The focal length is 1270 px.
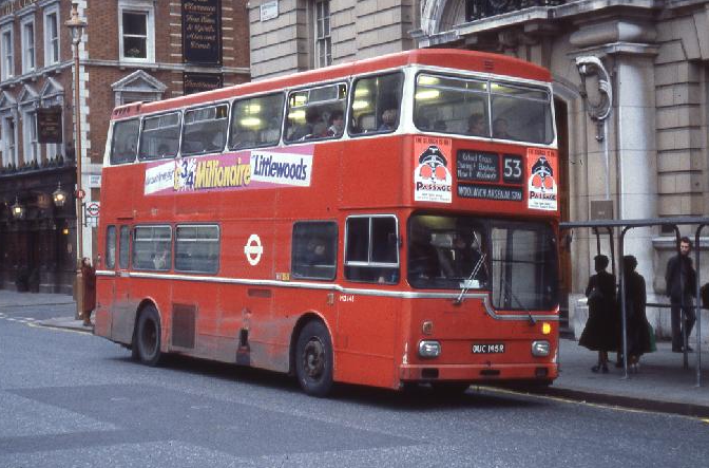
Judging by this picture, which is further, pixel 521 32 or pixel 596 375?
pixel 521 32

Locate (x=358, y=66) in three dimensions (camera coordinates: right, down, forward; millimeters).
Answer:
(47, -2104, 15907)

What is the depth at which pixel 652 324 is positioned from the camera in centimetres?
2220

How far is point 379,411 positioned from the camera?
14.9 m

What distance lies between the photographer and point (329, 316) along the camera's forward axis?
1606 cm

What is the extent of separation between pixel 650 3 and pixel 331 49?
10.1 metres

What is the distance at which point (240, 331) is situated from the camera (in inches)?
720

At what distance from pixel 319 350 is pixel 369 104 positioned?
3266mm

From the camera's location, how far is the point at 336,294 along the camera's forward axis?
1599cm

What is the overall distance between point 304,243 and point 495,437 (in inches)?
200

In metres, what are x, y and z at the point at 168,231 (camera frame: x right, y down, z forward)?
(-3.00, -0.03, 20.46)

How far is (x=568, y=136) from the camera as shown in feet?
79.3

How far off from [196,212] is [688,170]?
28.0 ft

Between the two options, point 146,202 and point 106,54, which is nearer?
point 146,202

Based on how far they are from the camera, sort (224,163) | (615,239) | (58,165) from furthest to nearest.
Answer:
1. (58,165)
2. (615,239)
3. (224,163)

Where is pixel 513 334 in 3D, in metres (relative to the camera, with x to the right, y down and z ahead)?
(1.93, 1.22, 15.34)

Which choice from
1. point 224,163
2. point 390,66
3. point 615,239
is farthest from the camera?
point 615,239

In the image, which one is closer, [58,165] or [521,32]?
[521,32]

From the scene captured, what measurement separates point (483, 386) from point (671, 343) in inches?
210

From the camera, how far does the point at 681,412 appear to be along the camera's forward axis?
14.5 meters

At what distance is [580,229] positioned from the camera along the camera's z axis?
2381 cm

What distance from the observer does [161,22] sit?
50.6m

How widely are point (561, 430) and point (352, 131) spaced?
4786mm
